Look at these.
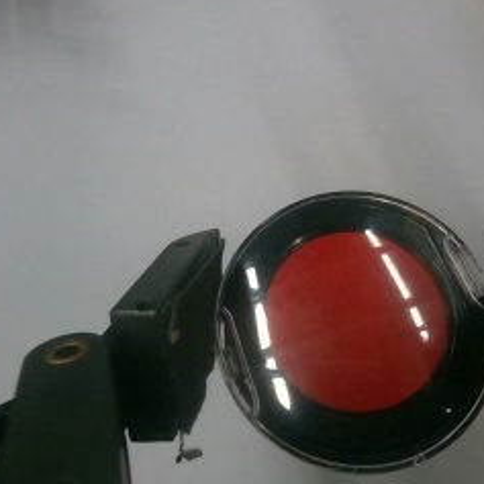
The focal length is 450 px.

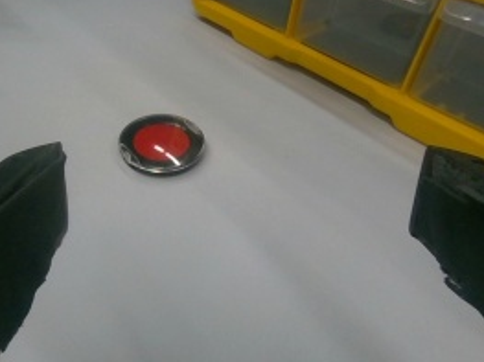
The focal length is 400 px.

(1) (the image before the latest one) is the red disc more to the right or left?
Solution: right
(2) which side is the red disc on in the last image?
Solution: left
